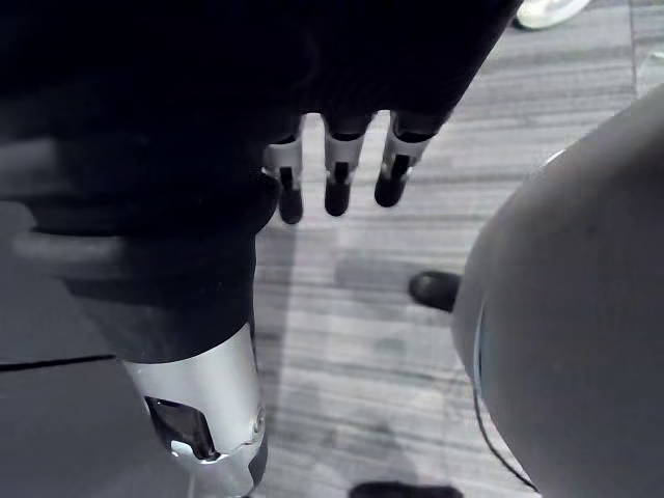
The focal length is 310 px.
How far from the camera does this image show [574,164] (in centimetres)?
13.2

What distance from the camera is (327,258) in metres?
0.604

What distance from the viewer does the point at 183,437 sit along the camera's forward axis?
66 millimetres

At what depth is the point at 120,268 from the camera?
4.8 centimetres

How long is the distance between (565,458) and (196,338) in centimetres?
14.8

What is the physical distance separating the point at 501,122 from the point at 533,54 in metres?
0.129

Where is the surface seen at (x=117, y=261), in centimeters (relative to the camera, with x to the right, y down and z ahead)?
(-3.1, 0.0, 4.8)

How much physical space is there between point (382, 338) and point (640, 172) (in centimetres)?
48.4

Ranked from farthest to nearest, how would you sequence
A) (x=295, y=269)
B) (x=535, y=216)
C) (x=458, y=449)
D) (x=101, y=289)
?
(x=295, y=269)
(x=458, y=449)
(x=535, y=216)
(x=101, y=289)

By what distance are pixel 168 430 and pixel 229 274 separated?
3.5 cm

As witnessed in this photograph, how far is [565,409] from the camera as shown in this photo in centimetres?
12.0

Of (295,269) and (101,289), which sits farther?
(295,269)

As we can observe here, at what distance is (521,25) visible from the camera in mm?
540

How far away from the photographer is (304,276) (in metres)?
0.614

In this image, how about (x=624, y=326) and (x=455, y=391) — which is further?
(x=455, y=391)

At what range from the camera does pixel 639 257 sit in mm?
97

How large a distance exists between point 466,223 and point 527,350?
0.444 m

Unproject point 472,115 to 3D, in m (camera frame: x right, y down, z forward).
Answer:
(0.262, -0.255, 0.552)

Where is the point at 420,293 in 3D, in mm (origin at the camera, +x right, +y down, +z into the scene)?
(167, 56, 540)

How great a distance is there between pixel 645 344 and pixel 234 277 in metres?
0.122

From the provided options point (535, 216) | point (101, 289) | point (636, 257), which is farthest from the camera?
point (535, 216)

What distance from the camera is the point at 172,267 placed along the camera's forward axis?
52 millimetres

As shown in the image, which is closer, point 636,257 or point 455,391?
point 636,257
